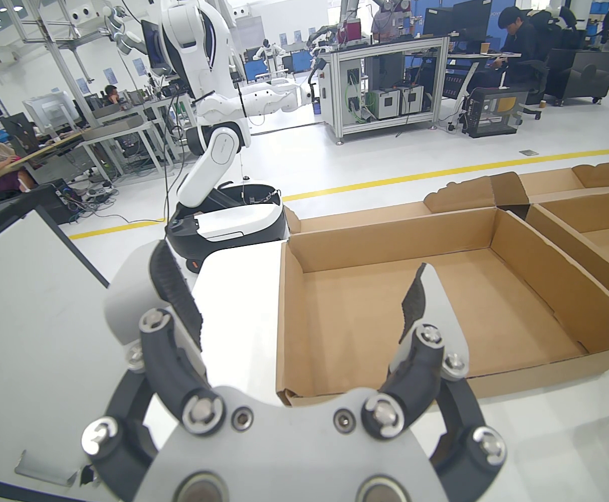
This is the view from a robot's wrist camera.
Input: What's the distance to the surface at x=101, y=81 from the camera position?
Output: ~374.0 centimeters.
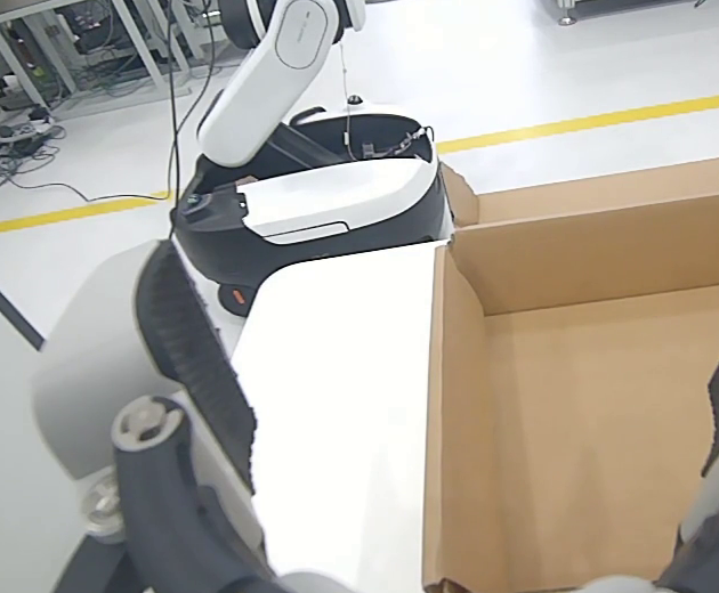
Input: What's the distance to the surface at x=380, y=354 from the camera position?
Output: ~39.8 centimeters.
